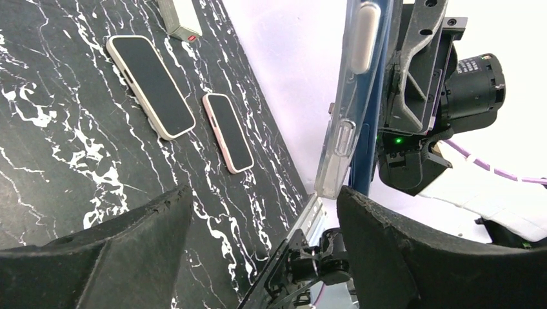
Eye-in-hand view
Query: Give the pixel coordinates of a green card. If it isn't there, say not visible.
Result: not visible
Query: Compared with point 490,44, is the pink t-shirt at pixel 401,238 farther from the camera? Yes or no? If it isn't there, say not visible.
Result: not visible
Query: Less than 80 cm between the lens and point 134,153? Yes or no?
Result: yes
